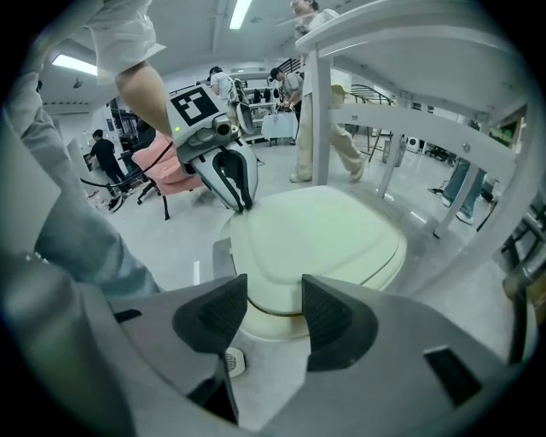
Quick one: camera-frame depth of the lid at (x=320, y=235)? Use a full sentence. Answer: The camera is separated from the lid at (x=320, y=235) by 14.1 cm.
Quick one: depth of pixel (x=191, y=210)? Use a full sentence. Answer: The camera is separated from pixel (x=191, y=210) by 105.4 cm.
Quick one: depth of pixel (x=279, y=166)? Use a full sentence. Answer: The camera is separated from pixel (x=279, y=166) by 162.0 cm.
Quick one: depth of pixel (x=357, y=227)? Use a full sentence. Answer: The camera is separated from pixel (x=357, y=227) by 14.2 cm.
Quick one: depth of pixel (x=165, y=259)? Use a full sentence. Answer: The camera is separated from pixel (x=165, y=259) by 66.2 cm.
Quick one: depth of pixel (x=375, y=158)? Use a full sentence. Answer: The camera is separated from pixel (x=375, y=158) by 165.7 cm.
